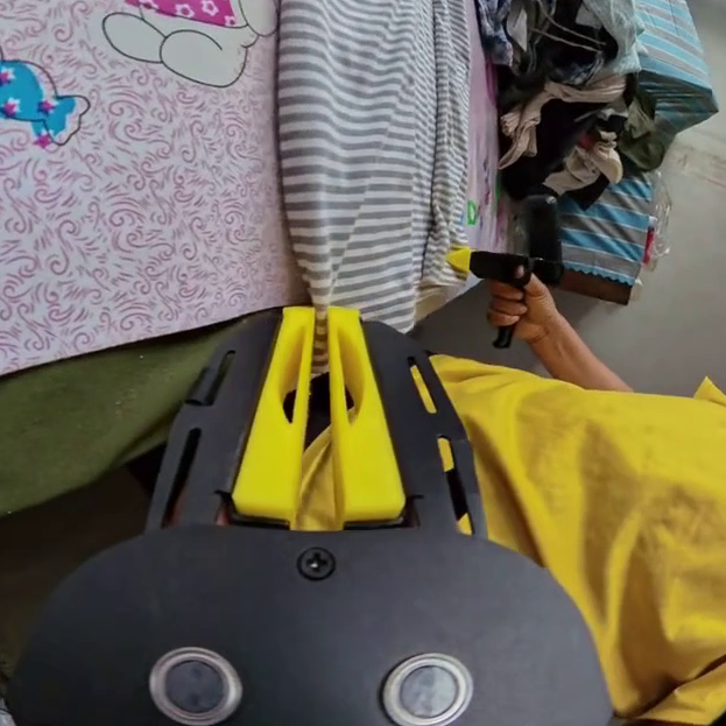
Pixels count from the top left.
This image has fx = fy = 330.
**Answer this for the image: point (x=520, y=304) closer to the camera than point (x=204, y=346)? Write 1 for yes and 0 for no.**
0

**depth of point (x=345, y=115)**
Roughly 0.160 m.

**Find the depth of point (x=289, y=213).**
Roughly 0.165 m.

